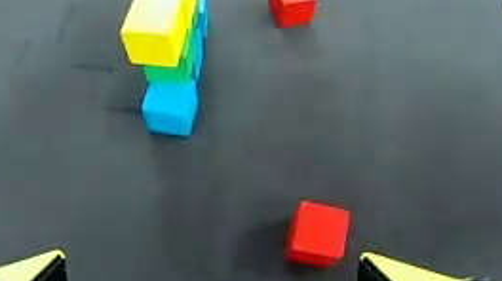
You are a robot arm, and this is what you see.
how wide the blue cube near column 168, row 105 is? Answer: 3.7 centimeters
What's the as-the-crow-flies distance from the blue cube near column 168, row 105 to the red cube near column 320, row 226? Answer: 12.4 centimeters
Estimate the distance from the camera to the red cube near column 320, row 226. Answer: 21.8 centimeters
